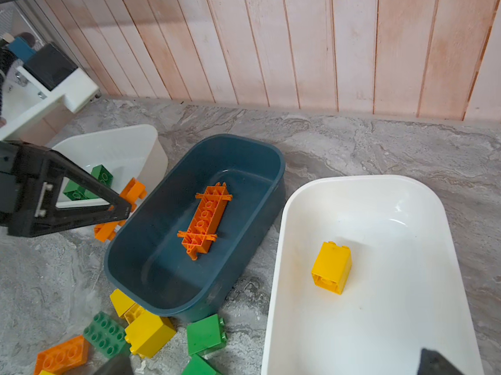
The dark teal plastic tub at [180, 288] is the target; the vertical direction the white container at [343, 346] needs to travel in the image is up.
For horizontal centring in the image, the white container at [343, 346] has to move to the left.
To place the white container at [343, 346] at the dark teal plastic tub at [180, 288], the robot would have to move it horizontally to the left in the image.
